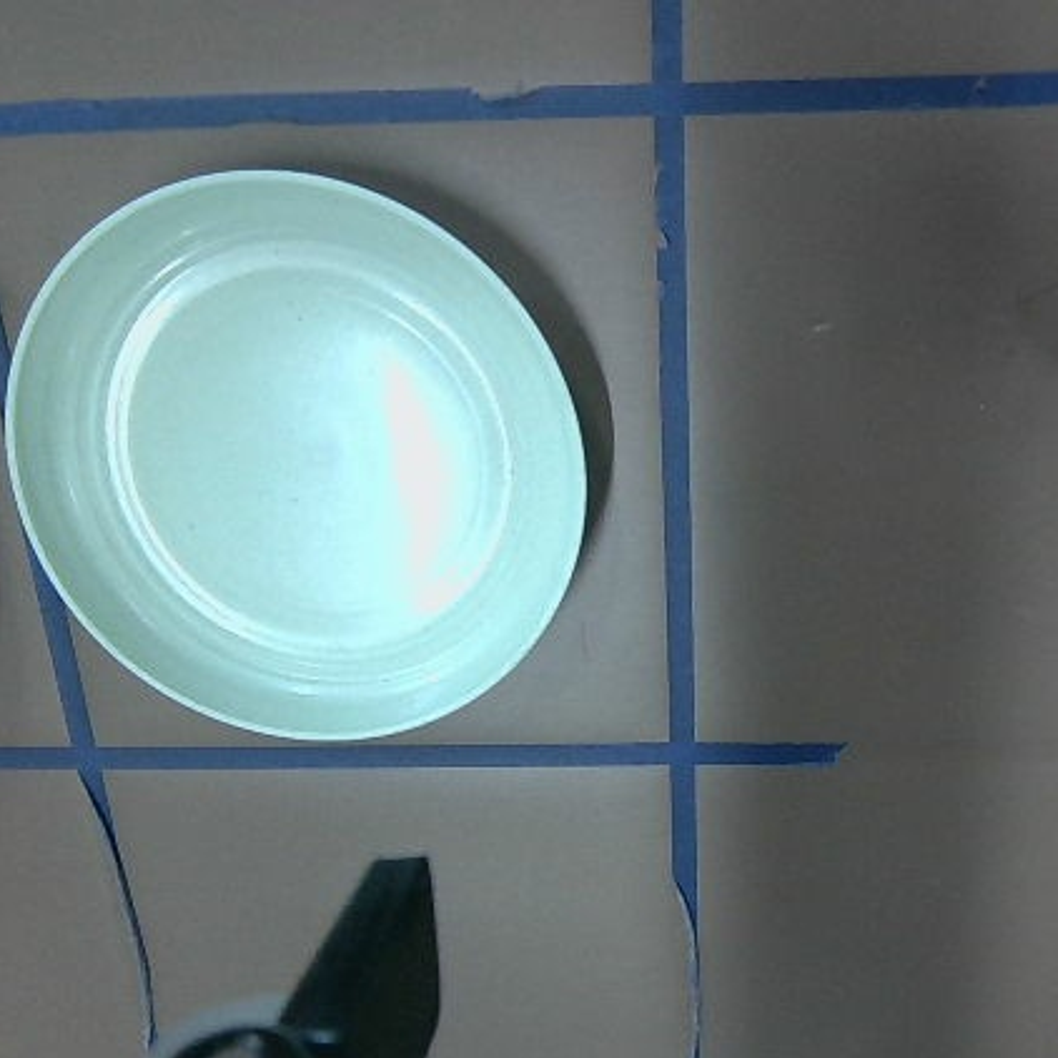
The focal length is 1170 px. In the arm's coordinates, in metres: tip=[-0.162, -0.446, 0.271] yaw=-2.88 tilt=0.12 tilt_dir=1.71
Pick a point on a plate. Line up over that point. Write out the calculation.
Plate: at (297, 452)
Spot straight below the gripper: (758, 458)
Error right in the picture ~ -0.164 m
Error up in the picture ~ 0.006 m
Picture right, in the arm's axes = (cos(yaw), sin(yaw)) = (cos(-2.88), sin(-2.88)) = (-0.966, -0.259)
Picture up, in the arm's axes = (-sin(yaw), cos(yaw)) = (0.259, -0.966)
Move = error right * picture right + error up * picture up = -0.164 * (-0.966, -0.259) + 0.006 * (0.259, -0.966) = (0.160, 0.037) m
Target = tip + move = (-0.162, -0.446) + (0.160, 0.037) = (-0.002, -0.409) m
Distance to move = sqrt(0.160**2 + 0.037**2) = 0.164 m
Lined up before moving (within 0.02 m)? 0.164 >= 0.02, so no
